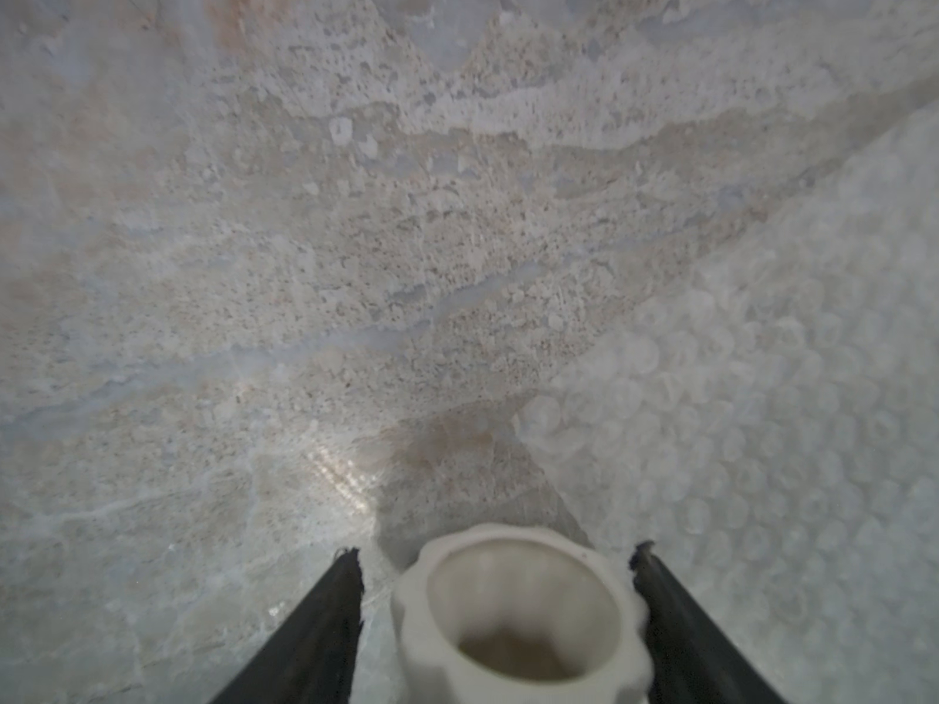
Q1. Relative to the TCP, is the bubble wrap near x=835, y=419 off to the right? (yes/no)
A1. yes

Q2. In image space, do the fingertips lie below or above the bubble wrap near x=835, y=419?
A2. below

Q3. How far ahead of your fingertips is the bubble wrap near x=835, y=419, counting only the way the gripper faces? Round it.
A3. 3 cm

